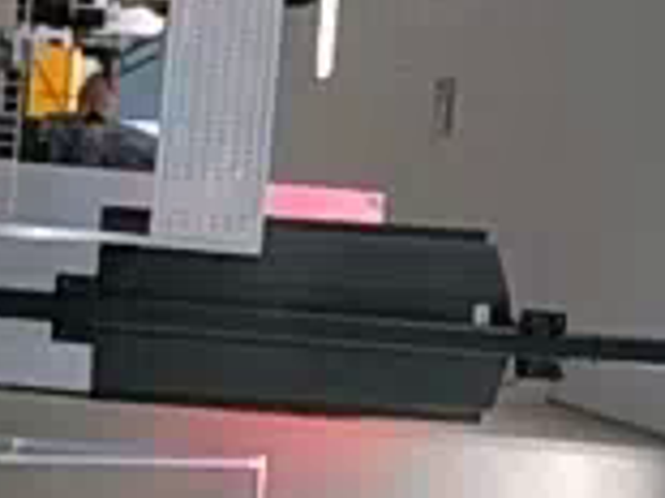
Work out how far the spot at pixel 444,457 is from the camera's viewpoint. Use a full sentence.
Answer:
The depth of the spot at pixel 444,457 is 2439 mm.
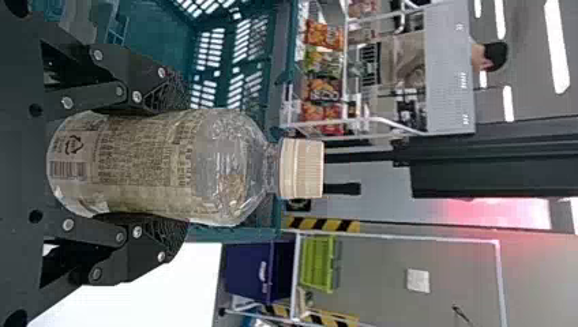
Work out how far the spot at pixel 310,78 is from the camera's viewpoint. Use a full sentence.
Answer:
The depth of the spot at pixel 310,78 is 1643 mm.
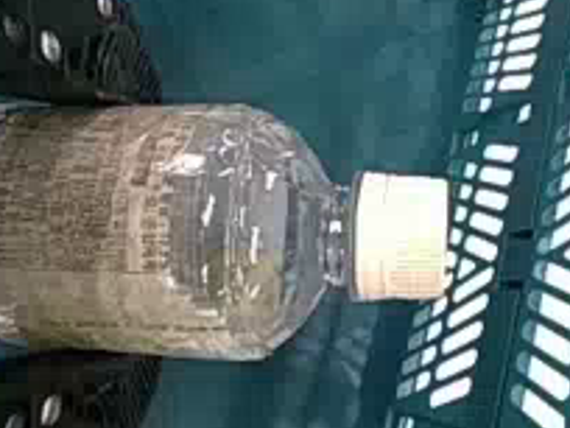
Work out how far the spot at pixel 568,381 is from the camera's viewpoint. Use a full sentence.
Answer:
The depth of the spot at pixel 568,381 is 212 mm.
